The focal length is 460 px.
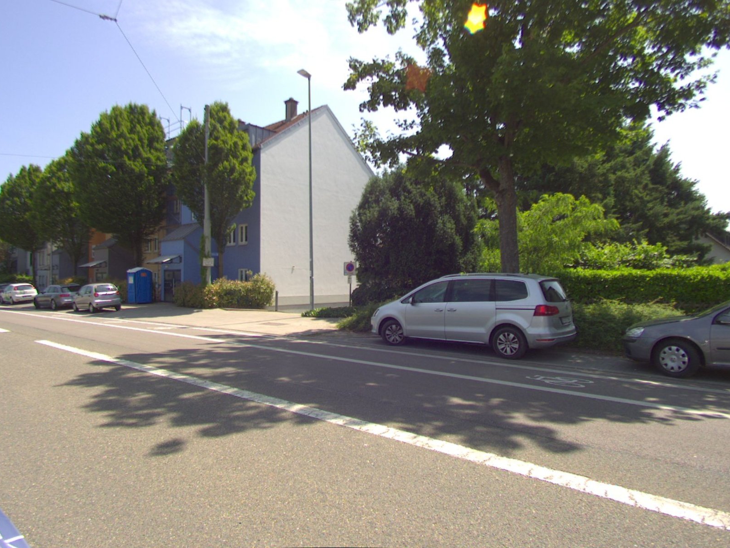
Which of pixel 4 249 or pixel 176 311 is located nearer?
pixel 176 311

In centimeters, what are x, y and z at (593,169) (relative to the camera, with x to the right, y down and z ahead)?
(1297, -575, 2669)

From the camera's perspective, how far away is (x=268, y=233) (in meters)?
27.2

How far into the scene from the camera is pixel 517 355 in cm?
921

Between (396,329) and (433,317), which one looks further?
(396,329)

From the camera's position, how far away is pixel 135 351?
918 cm

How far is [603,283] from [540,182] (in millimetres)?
14301

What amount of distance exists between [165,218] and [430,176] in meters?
25.0

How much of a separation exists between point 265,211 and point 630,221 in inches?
1076

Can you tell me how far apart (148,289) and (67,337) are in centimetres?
1768

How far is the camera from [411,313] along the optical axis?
1077 cm

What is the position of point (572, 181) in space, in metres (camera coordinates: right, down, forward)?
(12.68, -5.49, 28.63)

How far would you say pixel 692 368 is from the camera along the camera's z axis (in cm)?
755

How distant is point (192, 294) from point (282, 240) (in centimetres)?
665

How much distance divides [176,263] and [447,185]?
1791 centimetres

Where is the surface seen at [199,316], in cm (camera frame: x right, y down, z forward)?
(-777, 195, 2087)

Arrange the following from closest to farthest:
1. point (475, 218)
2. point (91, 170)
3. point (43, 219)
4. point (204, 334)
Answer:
point (204, 334) → point (475, 218) → point (91, 170) → point (43, 219)

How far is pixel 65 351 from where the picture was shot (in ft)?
29.7

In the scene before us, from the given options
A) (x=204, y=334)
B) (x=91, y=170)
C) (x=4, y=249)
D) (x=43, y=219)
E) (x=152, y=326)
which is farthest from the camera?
(x=4, y=249)

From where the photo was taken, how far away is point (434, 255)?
17.9 metres

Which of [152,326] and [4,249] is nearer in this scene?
[152,326]

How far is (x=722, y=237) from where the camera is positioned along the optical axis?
45247 millimetres

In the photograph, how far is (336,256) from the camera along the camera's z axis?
32.1m
